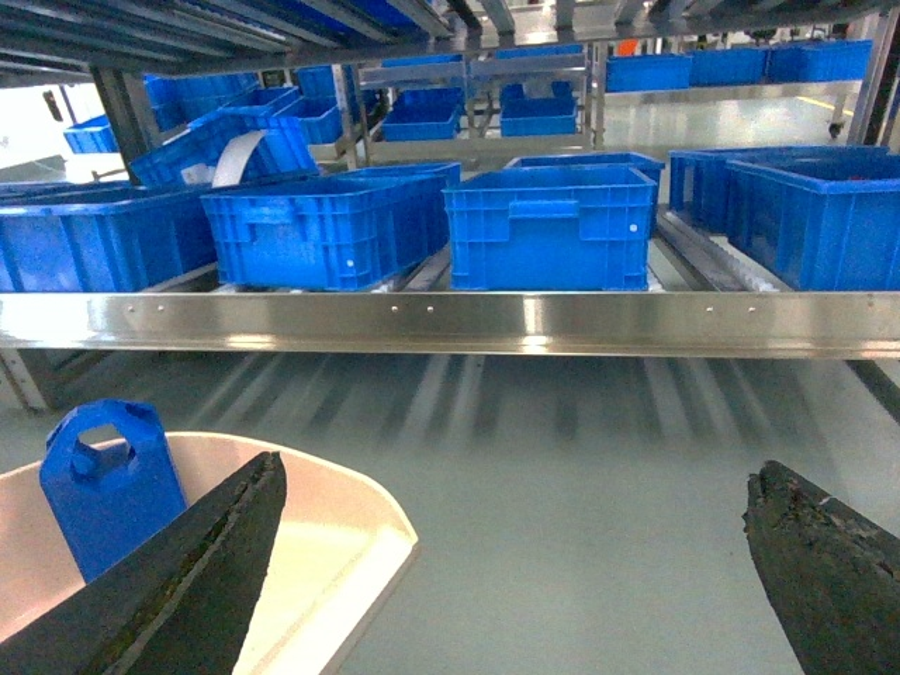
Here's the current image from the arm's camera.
<question>depth from camera for the tray at x=325, y=550
I need it in cm.</question>
<answer>26.9</answer>
<question>Please give the horizontal and the vertical move that line up the jaws with the tray at x=325, y=550. I need it in cm.</question>
<answer>left: 7.5, then down: 14.8</answer>
